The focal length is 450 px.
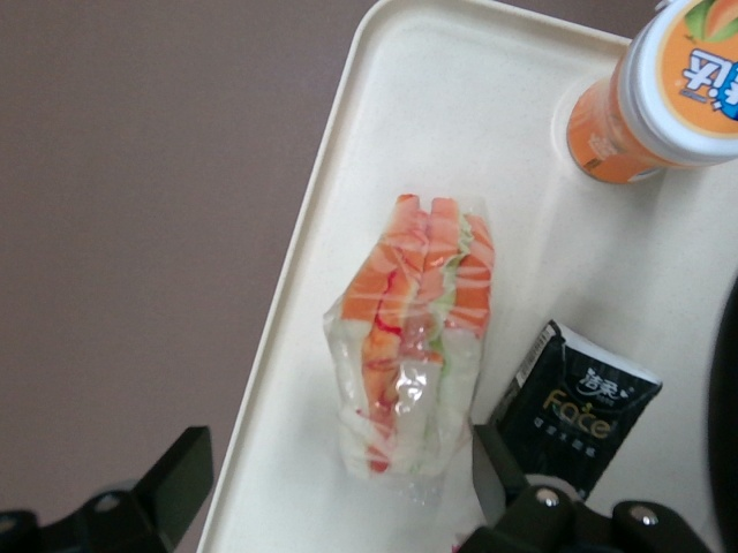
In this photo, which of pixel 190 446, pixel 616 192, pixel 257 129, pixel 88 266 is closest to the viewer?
pixel 190 446

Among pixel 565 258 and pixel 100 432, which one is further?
pixel 100 432

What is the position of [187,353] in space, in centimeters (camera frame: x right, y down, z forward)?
(-10.8, 4.4, 25.7)

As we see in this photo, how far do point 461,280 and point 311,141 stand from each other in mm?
127

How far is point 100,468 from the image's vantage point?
0.890 feet

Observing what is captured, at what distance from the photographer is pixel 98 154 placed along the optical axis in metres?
0.25

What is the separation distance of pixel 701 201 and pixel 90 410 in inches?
14.02

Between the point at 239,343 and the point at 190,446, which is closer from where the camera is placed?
the point at 190,446

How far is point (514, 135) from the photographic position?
22.1cm

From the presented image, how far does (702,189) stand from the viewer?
0.21 metres

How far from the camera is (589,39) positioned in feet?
0.68

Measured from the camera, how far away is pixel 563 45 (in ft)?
0.70

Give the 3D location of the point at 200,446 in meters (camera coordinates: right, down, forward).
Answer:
(-0.051, 0.050, 0.130)

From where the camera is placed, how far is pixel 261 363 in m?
0.24

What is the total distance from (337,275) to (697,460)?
0.680 feet

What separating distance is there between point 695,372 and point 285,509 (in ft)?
0.76

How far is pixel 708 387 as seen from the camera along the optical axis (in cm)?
22.0

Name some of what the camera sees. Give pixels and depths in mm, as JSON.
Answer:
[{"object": "sandwich", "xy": [418, 340], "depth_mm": 135}, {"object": "small black packet", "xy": [585, 398], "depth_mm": 200}, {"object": "orange-capped drink bottle", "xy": [662, 91], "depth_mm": 135}]
